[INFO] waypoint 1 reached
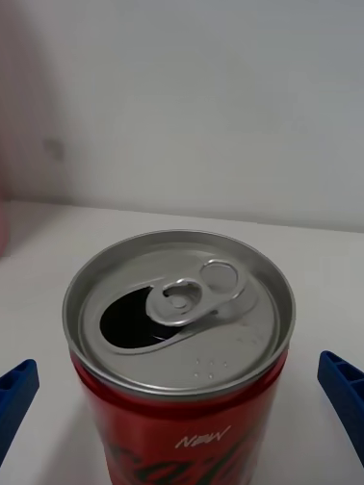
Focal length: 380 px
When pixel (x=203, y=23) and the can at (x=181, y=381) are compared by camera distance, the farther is pixel (x=203, y=23).
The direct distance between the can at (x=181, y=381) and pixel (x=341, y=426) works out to 128 mm.
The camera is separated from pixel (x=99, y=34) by 244 mm.
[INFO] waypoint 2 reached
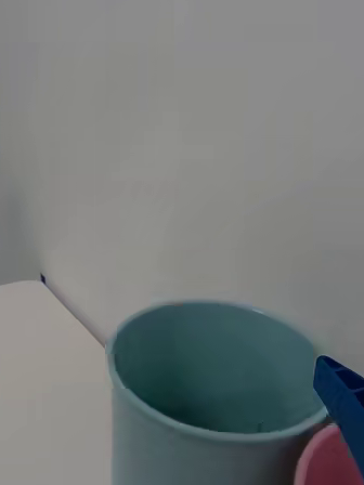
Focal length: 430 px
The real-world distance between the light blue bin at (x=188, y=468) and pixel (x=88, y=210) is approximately 481 mm.
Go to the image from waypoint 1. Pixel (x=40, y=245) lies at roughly 272 mm from the camera.
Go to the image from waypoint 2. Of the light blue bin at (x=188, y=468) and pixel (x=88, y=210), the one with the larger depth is pixel (x=88, y=210).
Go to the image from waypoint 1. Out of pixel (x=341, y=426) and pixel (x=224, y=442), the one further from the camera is pixel (x=341, y=426).
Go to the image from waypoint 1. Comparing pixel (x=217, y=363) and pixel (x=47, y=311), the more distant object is pixel (x=47, y=311).
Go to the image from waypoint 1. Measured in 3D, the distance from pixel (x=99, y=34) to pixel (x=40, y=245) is 146 mm.
